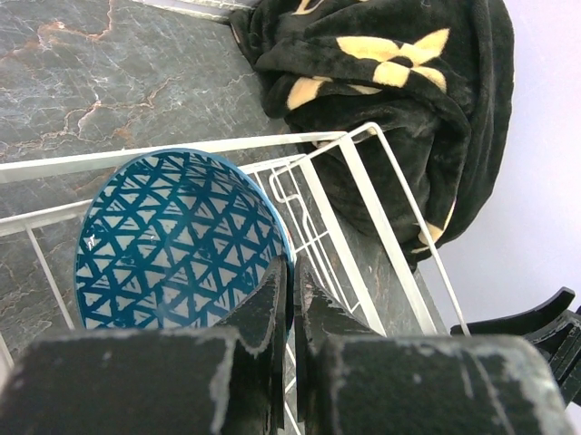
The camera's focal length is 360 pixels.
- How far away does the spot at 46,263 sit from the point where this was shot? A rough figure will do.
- 21 cm.
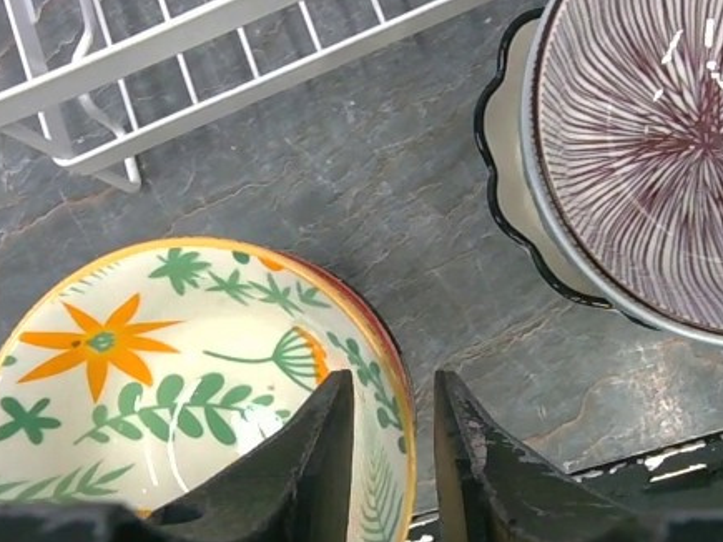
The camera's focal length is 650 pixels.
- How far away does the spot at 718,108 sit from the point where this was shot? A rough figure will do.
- 19 cm.
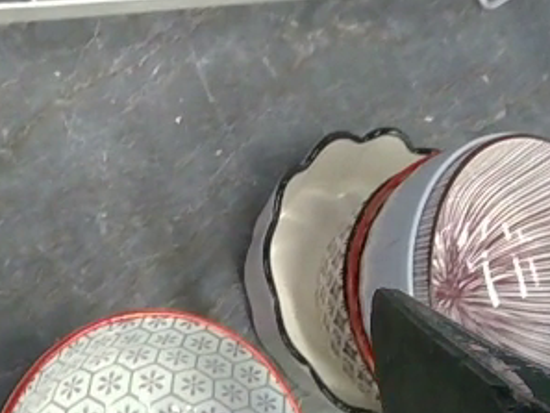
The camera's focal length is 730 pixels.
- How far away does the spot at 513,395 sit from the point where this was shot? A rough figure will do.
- 9 cm.
